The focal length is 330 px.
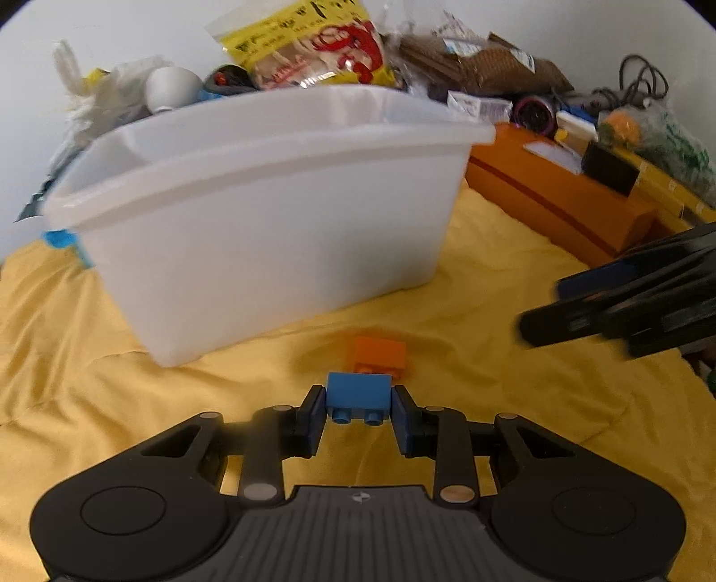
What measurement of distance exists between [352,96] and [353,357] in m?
0.26

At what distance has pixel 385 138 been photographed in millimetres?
152

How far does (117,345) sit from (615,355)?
415mm

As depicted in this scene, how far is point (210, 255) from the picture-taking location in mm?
166

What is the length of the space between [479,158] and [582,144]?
16.0 centimetres

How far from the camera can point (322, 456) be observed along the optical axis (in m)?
0.17

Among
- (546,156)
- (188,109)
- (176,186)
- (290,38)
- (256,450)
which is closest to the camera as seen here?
(256,450)

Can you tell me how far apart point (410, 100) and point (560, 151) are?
0.23 metres

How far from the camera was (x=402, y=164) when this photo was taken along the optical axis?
18.0 cm

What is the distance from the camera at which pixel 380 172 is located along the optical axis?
17.7 centimetres

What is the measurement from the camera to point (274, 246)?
0.18 m

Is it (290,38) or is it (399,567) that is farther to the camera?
(290,38)

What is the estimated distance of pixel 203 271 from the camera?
17.2 centimetres

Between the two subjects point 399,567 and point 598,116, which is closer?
point 399,567

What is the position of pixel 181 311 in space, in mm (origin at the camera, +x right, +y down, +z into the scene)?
(-108, -5, 183)

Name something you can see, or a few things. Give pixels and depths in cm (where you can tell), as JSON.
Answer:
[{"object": "brown padded mailer", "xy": [483, 67], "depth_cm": 35.0}, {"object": "blue brick", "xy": [357, 396], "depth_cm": 14.5}, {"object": "white plastic bag", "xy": [98, 94]}, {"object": "white plastic bin", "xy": [268, 215], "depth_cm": 16.6}, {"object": "yellow cloth", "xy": [134, 371], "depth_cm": 19.7}, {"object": "orange brick", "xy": [380, 356], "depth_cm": 21.0}]

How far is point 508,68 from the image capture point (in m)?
0.36

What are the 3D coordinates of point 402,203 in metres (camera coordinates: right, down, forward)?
(0.028, -0.075, 0.205)
